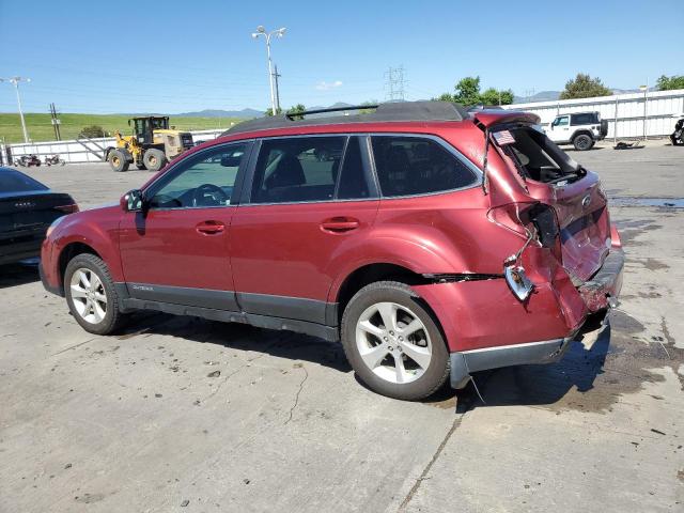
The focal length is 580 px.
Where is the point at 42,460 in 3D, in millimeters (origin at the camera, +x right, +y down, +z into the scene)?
(-1699, 1154, 3281)

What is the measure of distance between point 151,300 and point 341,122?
7.46ft

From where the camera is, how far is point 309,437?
338cm

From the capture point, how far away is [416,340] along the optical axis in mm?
3717

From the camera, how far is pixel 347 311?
3.80m

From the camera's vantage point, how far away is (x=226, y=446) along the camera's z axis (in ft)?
10.9

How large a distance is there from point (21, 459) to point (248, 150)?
8.15 ft

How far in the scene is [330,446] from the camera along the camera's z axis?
327 cm

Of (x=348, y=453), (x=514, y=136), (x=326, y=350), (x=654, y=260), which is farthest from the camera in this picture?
(x=654, y=260)

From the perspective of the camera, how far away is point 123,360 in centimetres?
474

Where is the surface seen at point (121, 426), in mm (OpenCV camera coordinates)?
(-1379, 1065, 3619)

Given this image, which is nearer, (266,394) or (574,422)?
(574,422)

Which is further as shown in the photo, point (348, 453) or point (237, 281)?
point (237, 281)

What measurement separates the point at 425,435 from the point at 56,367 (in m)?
3.11

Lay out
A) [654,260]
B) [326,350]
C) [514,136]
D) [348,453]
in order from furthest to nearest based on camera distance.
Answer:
[654,260] > [326,350] > [514,136] > [348,453]

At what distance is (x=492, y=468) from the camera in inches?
116

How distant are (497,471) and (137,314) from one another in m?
4.22

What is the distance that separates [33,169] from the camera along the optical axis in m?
43.8

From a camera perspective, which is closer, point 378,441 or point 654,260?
point 378,441

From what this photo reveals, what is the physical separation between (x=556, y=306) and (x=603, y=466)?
0.84m

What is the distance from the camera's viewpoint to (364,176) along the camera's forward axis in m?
3.75

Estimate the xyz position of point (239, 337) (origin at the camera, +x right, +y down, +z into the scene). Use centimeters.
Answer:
(-91, 72, 517)

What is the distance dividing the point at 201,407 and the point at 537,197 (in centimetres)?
249
